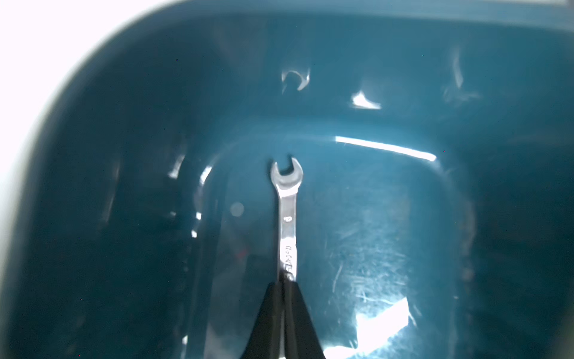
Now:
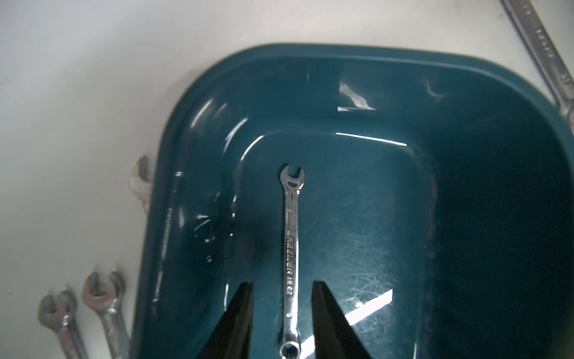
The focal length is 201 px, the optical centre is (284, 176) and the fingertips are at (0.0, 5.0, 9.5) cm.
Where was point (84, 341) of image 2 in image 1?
out of view
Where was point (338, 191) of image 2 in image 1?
[335, 216]
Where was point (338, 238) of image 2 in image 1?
[334, 281]
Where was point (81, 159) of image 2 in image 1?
out of view
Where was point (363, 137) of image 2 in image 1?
[370, 145]
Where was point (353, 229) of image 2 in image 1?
[355, 270]
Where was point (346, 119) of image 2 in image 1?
[349, 122]
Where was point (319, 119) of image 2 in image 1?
[311, 122]
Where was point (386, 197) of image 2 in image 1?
[401, 225]
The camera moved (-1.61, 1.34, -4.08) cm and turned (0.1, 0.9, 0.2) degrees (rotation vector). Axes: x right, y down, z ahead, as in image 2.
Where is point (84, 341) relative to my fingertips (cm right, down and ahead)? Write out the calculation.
Same point in image 1: out of view, so can't triangulate
Depth ≈ 14.3 cm
Right of the camera ≈ -14.3 cm
Down from the camera ≈ 11.1 cm
Offset = (right, down, depth) − fingertips = (-14.3, 11.1, 14.3) − (0.0, 5.0, 9.5) = (-14.3, 6.1, 4.8) cm
Would the fingertips close on that exact spot? no
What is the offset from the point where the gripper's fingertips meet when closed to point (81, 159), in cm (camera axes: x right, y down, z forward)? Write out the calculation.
Same point in image 1: out of view, so can't triangulate
Depth ≈ 15.2 cm
Right of the camera = (x − centre x) × depth ÷ focal length = (81 − 284) × 15.2 ÷ 201 = -15.4 cm
Down from the camera = (y − centre y) × depth ÷ focal length = (159 − 176) × 15.2 ÷ 201 = -1.3 cm
Offset = (right, down, depth) − fingertips = (-15.4, -1.3, 15.2) − (0.0, 5.0, 9.5) = (-15.4, -6.3, 5.7) cm
Would the fingertips close on that exact spot? no
